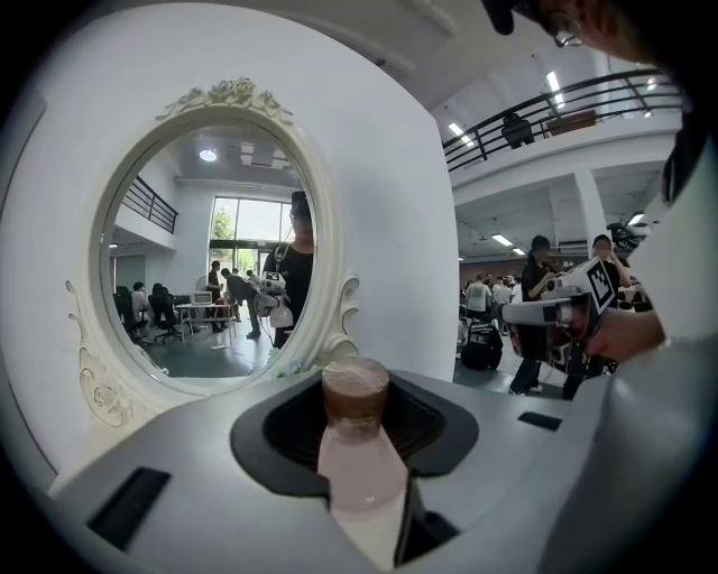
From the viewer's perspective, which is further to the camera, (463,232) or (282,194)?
(463,232)

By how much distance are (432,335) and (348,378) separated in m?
0.559

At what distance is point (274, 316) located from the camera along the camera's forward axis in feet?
0.981

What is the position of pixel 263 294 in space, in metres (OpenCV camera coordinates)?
(-0.178, 0.014, 0.296)

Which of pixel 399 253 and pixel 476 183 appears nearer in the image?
pixel 399 253

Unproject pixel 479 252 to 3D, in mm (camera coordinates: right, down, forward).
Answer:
(3448, -962, 4137)

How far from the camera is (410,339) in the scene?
49.7cm

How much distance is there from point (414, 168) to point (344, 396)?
682mm

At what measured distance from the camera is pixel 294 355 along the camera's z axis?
281 mm

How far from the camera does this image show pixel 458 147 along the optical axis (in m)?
2.332

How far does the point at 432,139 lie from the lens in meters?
0.603

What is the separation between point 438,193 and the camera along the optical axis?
58.6cm

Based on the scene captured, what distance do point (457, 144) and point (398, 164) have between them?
3.422 m

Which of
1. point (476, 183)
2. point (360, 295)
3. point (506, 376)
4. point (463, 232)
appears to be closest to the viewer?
point (360, 295)

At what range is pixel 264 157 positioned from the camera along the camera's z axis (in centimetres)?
28.1

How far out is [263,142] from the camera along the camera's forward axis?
0.275 meters

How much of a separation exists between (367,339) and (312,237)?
27.6 centimetres
